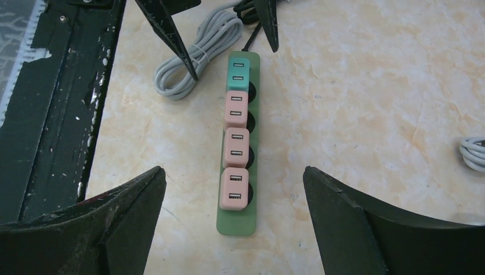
The z-distance from the camera to the teal plug is 29.2 cm.
The along-axis distance from the fingertips to the green socket strip works out to 3.2 cm.
